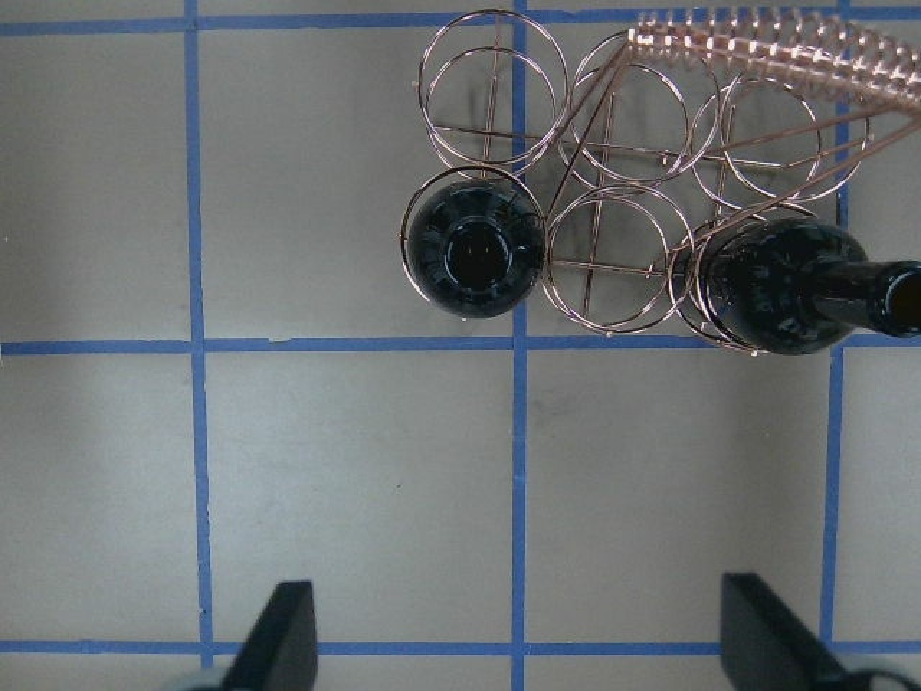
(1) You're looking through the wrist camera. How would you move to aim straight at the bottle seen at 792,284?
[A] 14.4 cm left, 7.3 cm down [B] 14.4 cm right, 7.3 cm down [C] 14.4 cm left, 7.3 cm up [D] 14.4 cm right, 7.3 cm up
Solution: D
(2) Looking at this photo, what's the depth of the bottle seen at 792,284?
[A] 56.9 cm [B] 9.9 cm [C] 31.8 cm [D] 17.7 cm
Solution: C
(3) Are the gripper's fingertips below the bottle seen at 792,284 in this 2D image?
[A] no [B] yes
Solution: B
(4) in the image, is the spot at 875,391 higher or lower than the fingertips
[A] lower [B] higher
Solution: B
